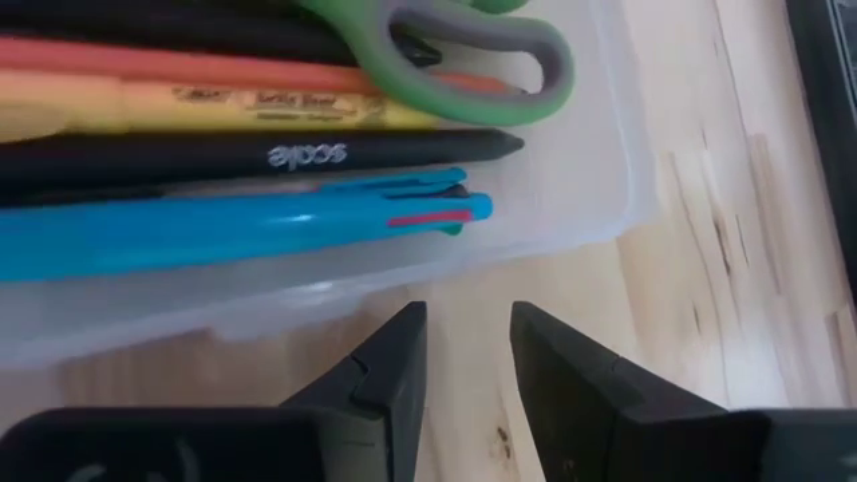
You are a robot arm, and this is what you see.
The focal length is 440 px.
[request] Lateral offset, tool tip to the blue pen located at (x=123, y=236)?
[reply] left by 66 mm
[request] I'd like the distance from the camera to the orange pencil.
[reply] about 74 mm
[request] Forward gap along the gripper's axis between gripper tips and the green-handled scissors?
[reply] about 35 mm
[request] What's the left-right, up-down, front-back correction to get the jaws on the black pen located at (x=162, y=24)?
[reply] left by 63 mm / up by 66 mm / back by 0 mm
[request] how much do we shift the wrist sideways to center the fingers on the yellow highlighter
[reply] left by 75 mm
